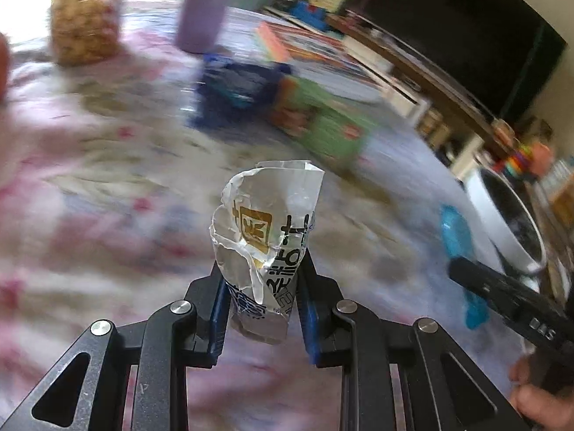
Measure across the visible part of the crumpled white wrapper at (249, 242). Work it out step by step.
Actual span ≈ 3.3 cm
Opposite edges: (210, 232), (304, 256)
Apparent span = √((304 − 210)² + (256 − 232)²) = 97 px
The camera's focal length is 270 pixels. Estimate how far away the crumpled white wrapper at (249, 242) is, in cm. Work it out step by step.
Depth = focal length × actual span ÷ apparent span = 270 × 3.3 ÷ 97 = 9.2 cm
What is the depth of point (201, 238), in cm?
14.3
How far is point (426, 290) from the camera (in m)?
0.165
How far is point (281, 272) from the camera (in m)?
0.084
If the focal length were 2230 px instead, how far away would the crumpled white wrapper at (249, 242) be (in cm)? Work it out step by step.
Depth = focal length × actual span ÷ apparent span = 2230 × 3.3 ÷ 97 = 75.9 cm
